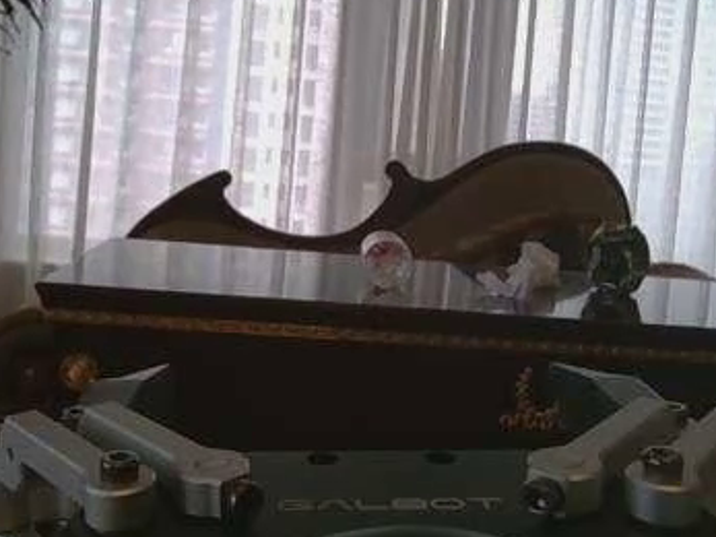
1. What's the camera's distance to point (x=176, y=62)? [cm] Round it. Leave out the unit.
300
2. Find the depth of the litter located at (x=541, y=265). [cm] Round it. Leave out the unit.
118
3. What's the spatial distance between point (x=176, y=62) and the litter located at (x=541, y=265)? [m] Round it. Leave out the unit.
2.19
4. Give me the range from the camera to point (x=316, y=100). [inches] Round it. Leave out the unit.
122
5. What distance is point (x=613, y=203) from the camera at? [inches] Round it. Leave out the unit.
104
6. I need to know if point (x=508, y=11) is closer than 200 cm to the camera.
no
